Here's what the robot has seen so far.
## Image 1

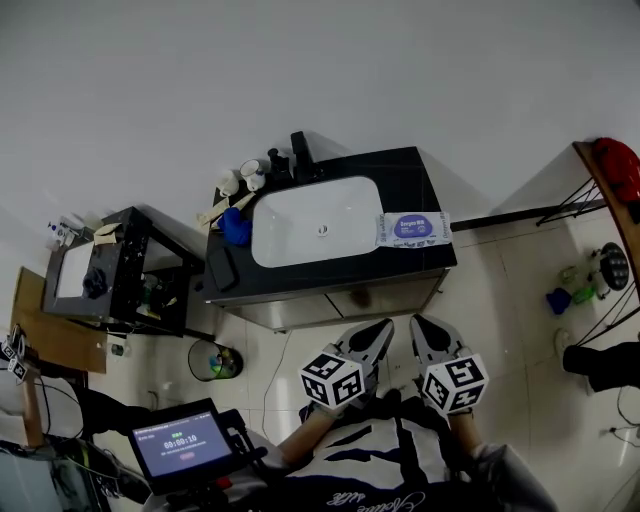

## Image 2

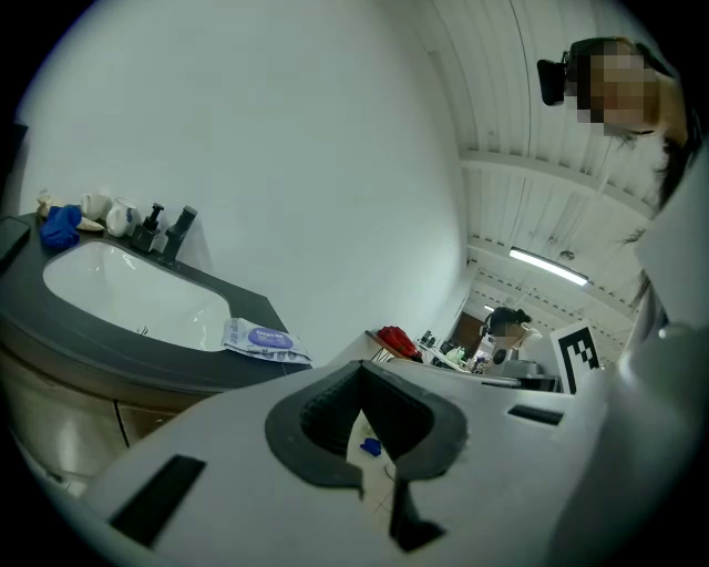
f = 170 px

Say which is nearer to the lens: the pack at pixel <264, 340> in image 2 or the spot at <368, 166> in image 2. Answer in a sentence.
The pack at pixel <264, 340> in image 2 is the nearer one.

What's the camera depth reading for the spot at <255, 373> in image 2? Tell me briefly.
Roughly 272 mm from the viewpoint.

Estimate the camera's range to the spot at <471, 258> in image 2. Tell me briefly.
Depth: 3401 mm.

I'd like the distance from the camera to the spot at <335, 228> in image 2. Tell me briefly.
812 mm or so.

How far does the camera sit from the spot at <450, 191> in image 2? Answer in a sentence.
Its depth is about 1568 mm.

